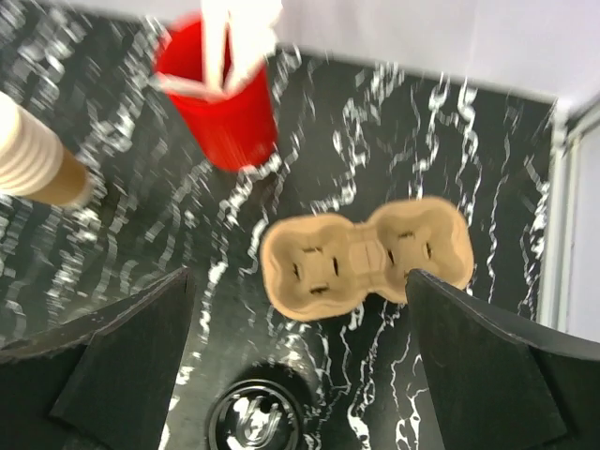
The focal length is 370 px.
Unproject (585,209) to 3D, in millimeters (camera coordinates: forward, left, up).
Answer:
(462, -359, 25)

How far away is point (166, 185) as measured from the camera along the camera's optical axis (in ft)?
1.60

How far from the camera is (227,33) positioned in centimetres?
38.0

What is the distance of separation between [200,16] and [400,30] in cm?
25.0

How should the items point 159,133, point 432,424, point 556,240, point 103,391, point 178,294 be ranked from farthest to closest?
point 159,133, point 556,240, point 432,424, point 178,294, point 103,391

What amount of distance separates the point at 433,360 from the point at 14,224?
55.9 cm

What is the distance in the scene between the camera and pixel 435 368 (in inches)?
4.67

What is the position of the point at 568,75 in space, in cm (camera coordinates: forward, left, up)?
(46.4, -33.8, 19.6)

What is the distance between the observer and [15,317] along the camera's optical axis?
447mm

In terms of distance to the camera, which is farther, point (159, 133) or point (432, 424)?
point (159, 133)

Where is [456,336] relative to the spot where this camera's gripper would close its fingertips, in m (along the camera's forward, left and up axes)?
(-0.047, -0.044, -0.011)

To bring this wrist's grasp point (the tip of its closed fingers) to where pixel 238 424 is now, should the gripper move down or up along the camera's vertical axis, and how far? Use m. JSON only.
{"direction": "down", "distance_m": 0.161}

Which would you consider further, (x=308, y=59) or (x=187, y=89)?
(x=308, y=59)

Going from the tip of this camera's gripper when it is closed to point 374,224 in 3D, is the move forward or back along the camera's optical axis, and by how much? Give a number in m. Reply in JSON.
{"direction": "forward", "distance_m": 0.235}

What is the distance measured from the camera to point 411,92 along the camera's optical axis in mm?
516

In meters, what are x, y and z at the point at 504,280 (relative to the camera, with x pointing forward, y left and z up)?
(0.442, -0.244, -0.063)

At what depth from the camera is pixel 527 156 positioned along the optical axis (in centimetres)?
48.5

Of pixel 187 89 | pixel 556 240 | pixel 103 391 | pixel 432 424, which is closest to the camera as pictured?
pixel 103 391

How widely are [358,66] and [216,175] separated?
0.851 ft

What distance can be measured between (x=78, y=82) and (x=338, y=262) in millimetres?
467

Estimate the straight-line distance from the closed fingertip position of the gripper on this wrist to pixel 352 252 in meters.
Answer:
0.24

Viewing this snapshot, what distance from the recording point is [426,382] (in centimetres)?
41.4

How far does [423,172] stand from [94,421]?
1.533ft

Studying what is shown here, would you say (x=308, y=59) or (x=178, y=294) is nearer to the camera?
(x=178, y=294)

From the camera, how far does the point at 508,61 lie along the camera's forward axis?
1.531ft

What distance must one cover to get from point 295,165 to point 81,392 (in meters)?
0.43

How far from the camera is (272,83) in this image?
52.5cm
